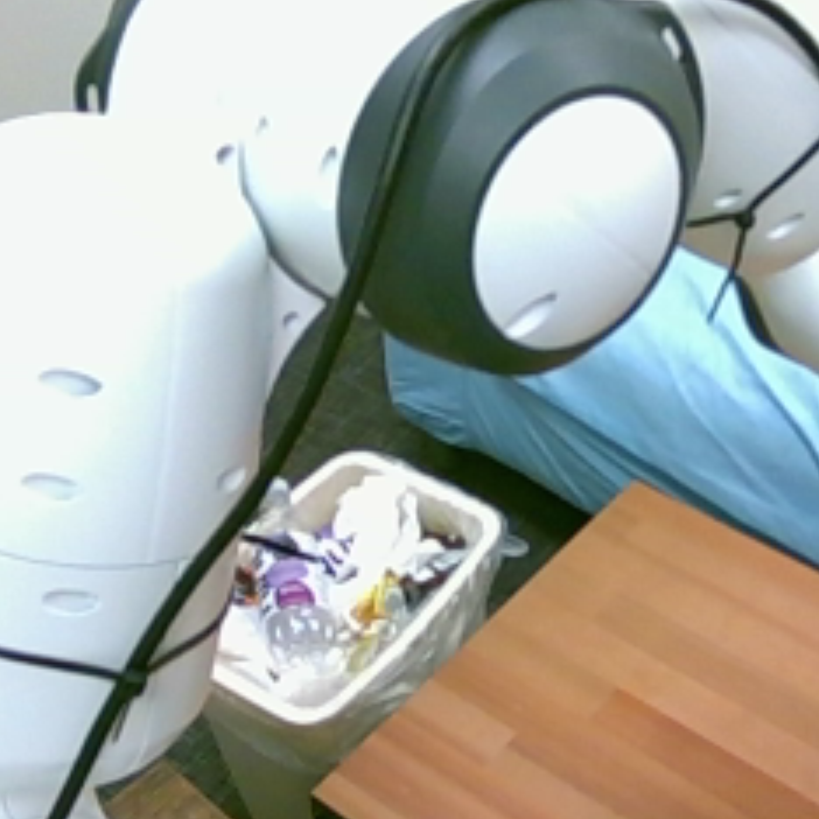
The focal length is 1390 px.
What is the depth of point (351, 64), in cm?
37.8
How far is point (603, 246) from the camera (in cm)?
37.4
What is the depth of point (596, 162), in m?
0.363
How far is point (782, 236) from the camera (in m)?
0.523
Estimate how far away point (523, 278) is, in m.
0.370
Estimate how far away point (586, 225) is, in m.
0.367
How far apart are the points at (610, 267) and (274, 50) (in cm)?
11.7
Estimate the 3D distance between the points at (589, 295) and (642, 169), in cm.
3.6
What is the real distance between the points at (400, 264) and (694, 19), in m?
0.141
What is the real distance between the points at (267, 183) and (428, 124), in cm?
7.4
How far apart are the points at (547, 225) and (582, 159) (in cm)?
1.9
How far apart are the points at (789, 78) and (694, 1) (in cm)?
5.1
